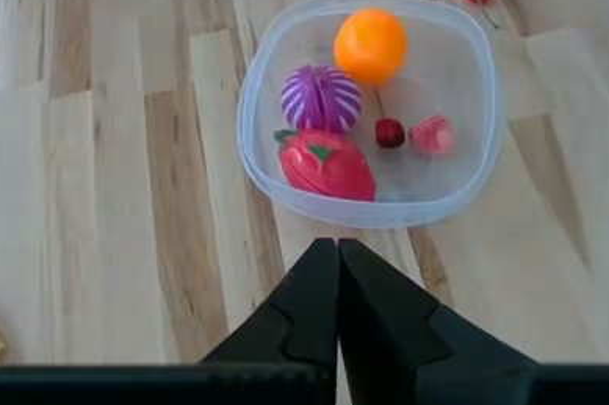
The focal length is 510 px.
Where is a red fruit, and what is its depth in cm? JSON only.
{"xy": [323, 164], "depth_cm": 33.1}
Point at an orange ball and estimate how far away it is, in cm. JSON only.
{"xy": [373, 44], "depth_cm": 35.9}
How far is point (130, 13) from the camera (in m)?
0.454
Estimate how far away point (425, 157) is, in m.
0.367
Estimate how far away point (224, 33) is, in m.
0.433
